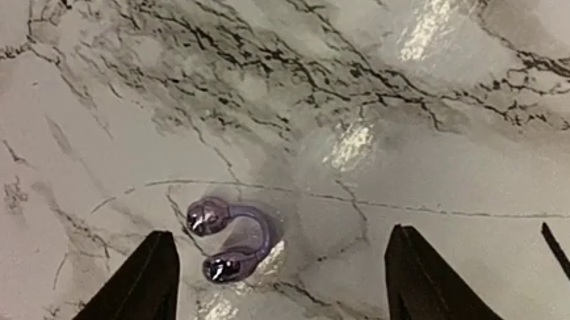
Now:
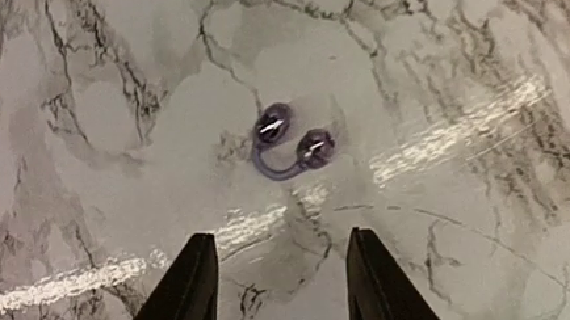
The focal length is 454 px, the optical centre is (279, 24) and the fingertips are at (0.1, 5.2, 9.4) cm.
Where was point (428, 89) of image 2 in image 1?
[106, 68]
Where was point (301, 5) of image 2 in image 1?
[3, 53]
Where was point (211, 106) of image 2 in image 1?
out of view
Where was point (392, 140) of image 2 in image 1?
[100, 131]
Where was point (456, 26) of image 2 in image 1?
out of view
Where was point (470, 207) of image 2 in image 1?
[194, 160]
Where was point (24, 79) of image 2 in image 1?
out of view
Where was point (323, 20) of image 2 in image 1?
[19, 55]
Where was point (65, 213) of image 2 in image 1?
out of view
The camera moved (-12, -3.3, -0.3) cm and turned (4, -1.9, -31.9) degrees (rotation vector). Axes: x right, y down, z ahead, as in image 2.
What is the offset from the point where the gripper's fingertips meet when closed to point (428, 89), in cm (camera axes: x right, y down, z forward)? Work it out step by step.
Match in image 1: (106, 68)
Lens distortion: small
Without the rotation = (106, 68) rotated by (-4, 1.9, 31.9) degrees = (116, 4)
Disparity in x = 116 - 428 = -312 px
Pixels from centre = 116 - 279 = -163 px
Depth = (focal length * move right - pixels from centre * move ahead) / disparity = (454 * (-12) - (-163) * (-0.3)) / (-312) = (-5448 - 48.9) / (-312) = -5496.9 / (-312) = 17.6 cm
Right of the camera ≈ 6.1 cm
Down from the camera ≈ 2.6 cm
From the fingertips = (right, down, depth) - fingertips = (6.1, 2.6, 17.6) - (0.1, 5.2, 9.4) = (6.0, -2.6, 8.2) cm
Would closing now pinch that exact spot? no
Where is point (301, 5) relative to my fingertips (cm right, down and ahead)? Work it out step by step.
Match in image 1: (3, 53)
Lens distortion: too large to triangulate
Estimated depth ≈ 18.7 cm
Right of the camera = (x - centre x) * depth / focal length = (301 - 279) * 18.7 / 454 = 0.9 cm
Down from the camera = (y - centre y) * depth / focal length = (5 - 24) * 18.7 / 454 = -0.8 cm
From the fingertips = (right, down, depth) - fingertips = (0.9, -0.8, 18.7) - (0.1, 5.2, 9.4) = (0.8, -6.0, 9.3) cm
Would closing now pinch that exact spot? no
